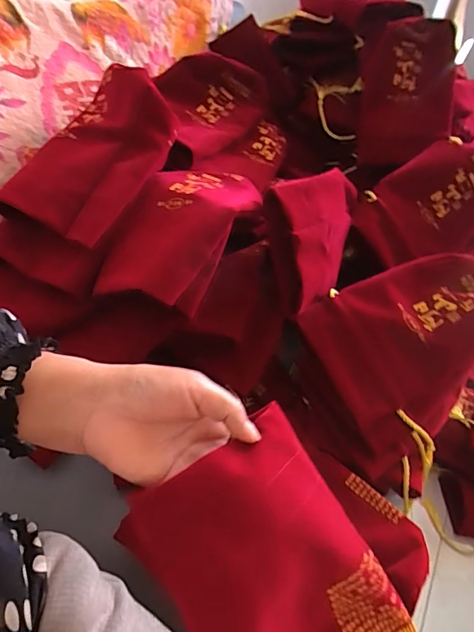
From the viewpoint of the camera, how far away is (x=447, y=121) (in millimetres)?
561

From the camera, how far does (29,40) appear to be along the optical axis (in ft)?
1.541

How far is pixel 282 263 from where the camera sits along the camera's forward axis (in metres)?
0.458

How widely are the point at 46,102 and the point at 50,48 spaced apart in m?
0.060

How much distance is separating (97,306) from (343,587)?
31.9 cm

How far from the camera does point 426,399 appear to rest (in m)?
0.436

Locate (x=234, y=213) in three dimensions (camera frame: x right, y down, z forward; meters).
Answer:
(-0.002, -0.091, 0.380)

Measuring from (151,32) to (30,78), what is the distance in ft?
0.605

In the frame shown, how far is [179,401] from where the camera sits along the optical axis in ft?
0.877

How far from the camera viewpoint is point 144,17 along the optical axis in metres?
0.549

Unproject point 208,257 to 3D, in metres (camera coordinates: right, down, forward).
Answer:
(-0.025, -0.052, 0.378)

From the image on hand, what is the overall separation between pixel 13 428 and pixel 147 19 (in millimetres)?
537

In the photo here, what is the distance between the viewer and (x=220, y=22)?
62.3 centimetres

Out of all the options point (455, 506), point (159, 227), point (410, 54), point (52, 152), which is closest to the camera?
point (159, 227)

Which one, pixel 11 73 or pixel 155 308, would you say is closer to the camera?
pixel 155 308

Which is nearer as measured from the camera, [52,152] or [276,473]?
[276,473]

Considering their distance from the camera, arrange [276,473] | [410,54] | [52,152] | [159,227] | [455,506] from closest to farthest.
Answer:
1. [276,473]
2. [159,227]
3. [52,152]
4. [410,54]
5. [455,506]

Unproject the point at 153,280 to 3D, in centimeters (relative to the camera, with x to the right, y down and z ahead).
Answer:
(-7.5, -3.2, 38.4)

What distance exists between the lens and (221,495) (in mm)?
255

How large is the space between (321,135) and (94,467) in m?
0.565

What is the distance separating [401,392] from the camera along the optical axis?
43.1 centimetres

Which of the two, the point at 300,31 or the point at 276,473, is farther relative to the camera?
the point at 300,31

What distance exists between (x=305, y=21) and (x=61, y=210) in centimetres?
43.9
